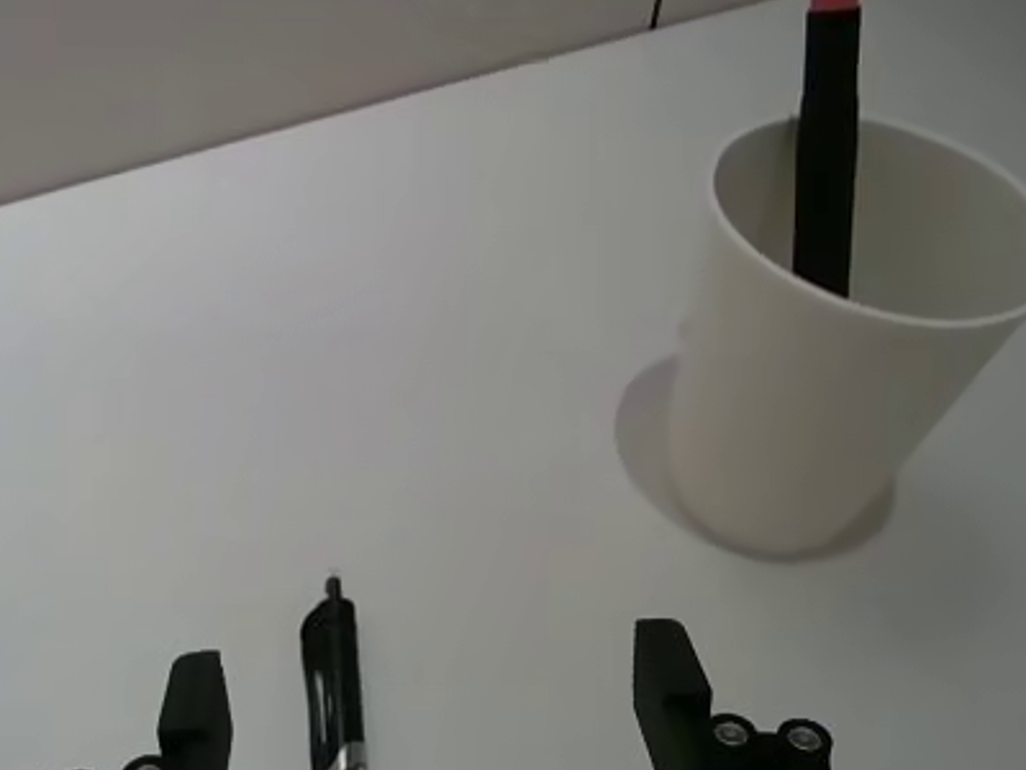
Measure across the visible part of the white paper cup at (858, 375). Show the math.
Physical size: about 12.5 cm
Edge pixels: (828, 541), (905, 127)
Size in the image = sqrt((905 - 828)^2 + (541 - 127)^2) = 421 px
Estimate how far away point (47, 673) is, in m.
0.28
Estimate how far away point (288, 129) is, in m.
0.47
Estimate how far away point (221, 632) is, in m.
0.29
